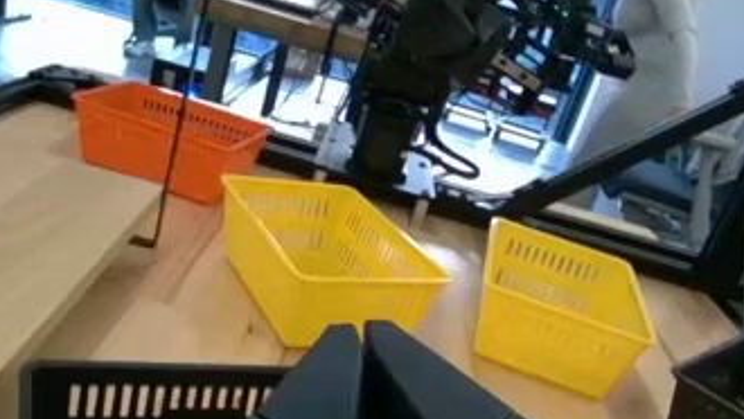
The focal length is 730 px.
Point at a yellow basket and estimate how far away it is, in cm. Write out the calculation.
Pixel: (567, 330)
Edges: (485, 286), (651, 343)
Span in the image = sqrt((651 - 485)^2 + (343 - 286)^2) = 176 px
Physical span ≈ 10.8 cm
Distance from the camera = focal length * physical span / span in the image = 730 * 10.8 / 176 = 44.8 cm
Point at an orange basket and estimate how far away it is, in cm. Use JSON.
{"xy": [107, 104], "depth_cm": 65.9}
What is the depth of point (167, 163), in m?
0.586
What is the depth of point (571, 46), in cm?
60.9
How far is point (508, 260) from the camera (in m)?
0.602
